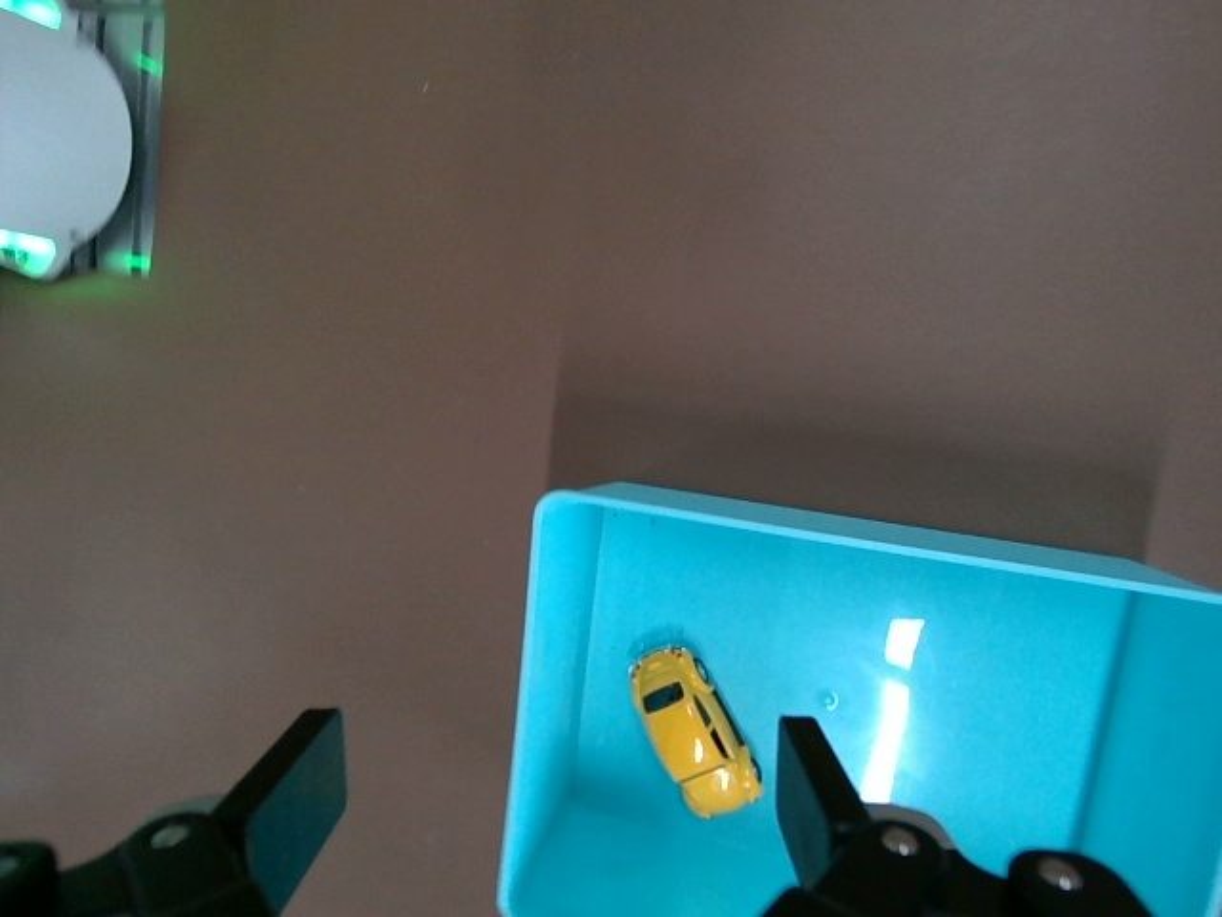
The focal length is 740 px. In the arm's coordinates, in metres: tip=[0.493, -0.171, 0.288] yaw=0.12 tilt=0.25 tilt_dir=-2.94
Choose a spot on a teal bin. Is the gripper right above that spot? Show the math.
Teal bin: pixel (1020, 692)
Spot straight below the gripper: (707, 502)
Error right in the picture ≈ 0.176 m
Error up in the picture ≈ -0.106 m
Picture right, in the arm's axes = (cos(yaw), sin(yaw)) = (cos(0.12), sin(0.12)) = (0.993, 0.120)
Picture up, in the arm's axes = (-sin(yaw), cos(yaw)) = (-0.120, 0.993)
Move = error right × picture right + error up × picture up = 0.176 × (0.993, 0.120) + (-0.106) × (-0.120, 0.993) = (0.187, -0.084) m
Target = tip + move = (0.493, -0.171) + (0.187, -0.084) = (0.680, -0.255) m
Length of the move = √(0.187² + (-0.084)²) = 0.205 m
Lined up (within 0.02 m)? 0.205 ≥ 0.02, so no
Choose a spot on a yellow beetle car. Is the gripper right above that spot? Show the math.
Yellow beetle car: pixel (701, 749)
Spot straight below the gripper: (707, 502)
Error right in the picture ≈ 0.000 m
Error up in the picture ≈ -0.142 m
Picture right, in the arm's axes = (cos(yaw), sin(yaw)) = (cos(0.12), sin(0.12)) = (0.993, 0.120)
Picture up, in the arm's axes = (-sin(yaw), cos(yaw)) = (-0.120, 0.993)
Move = error right × picture right + error up × picture up = 0.000 × (0.993, 0.120) + (-0.142) × (-0.120, 0.993) = (0.017, -0.141) m
Target = tip + move = (0.493, -0.171) + (0.017, -0.141) = (0.510, -0.312) m
Length of the move = √(0.017² + (-0.141)²) = 0.142 m
Lined up (within 0.02 m)? 0.142 ≥ 0.02, so no
